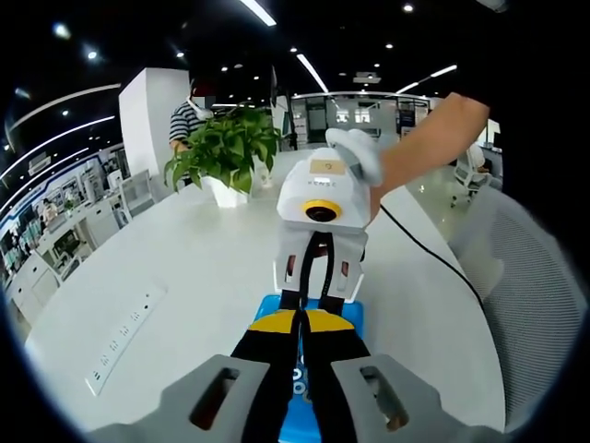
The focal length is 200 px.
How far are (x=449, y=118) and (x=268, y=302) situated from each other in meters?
0.340

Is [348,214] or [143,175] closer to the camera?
[348,214]

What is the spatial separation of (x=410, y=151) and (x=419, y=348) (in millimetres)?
252

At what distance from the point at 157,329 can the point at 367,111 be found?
6.407m

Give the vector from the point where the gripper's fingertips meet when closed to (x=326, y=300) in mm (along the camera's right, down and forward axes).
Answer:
(21, 9, 41)

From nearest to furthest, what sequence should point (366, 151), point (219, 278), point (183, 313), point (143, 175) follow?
point (366, 151), point (183, 313), point (219, 278), point (143, 175)

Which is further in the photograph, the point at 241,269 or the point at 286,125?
the point at 286,125

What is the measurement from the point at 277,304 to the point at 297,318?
0.137 meters

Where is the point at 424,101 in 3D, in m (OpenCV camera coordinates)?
(3.862, -3.704, 4.161)

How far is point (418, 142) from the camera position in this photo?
20.0 cm

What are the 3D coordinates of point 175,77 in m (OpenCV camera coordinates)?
(-2.113, -2.494, 2.130)

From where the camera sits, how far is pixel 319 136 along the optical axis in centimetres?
580.6

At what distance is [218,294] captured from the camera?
0.985 ft

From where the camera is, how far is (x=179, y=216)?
25.10 inches

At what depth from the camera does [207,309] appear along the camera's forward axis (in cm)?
27.0

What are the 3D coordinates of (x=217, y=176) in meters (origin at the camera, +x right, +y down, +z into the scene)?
(-0.222, -0.124, 0.491)

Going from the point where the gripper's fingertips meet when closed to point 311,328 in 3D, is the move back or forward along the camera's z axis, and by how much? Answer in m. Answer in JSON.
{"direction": "back", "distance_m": 0.030}

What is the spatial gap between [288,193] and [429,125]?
0.216 meters

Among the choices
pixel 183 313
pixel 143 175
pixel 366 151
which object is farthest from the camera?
pixel 143 175

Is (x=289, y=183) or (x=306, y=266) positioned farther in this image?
(x=306, y=266)

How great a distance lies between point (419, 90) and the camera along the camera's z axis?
4.040m

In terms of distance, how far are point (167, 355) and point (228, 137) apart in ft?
1.719

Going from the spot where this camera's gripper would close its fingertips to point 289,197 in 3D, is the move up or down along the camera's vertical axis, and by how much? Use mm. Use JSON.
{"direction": "up", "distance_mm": 76}

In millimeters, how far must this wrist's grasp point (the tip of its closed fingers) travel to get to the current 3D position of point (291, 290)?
51

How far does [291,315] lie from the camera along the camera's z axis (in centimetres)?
10.6

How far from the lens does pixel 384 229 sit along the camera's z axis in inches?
16.66

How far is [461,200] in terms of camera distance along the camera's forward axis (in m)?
2.210
